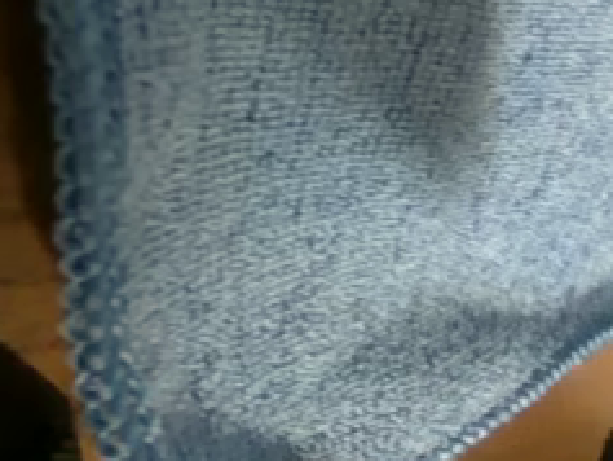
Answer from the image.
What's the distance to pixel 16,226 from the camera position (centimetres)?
Roughly 8.0 centimetres.
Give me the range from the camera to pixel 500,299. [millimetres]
The depth is 143 millimetres.
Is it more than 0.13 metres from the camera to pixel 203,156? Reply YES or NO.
NO
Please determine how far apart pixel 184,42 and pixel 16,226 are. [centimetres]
approx 2.4 centimetres
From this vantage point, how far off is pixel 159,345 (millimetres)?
Roughly 92 millimetres.
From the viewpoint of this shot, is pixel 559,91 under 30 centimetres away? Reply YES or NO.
YES
